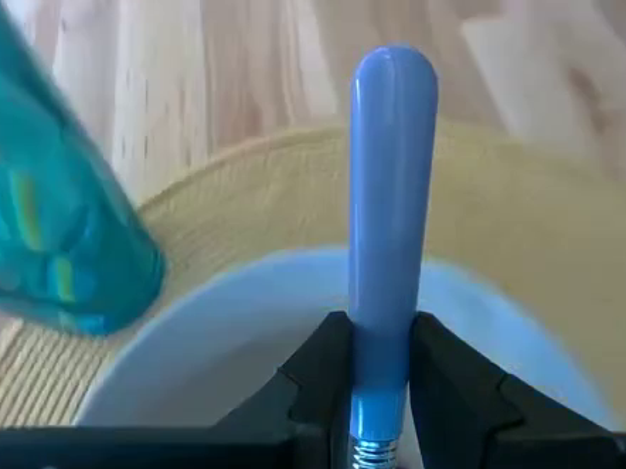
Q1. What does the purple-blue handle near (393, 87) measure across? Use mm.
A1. Just about 14 millimetres.

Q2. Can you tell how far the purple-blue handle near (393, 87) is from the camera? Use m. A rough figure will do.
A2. Around 0.08 metres.

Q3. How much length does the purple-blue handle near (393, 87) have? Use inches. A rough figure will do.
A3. Roughly 3 inches at its longest.

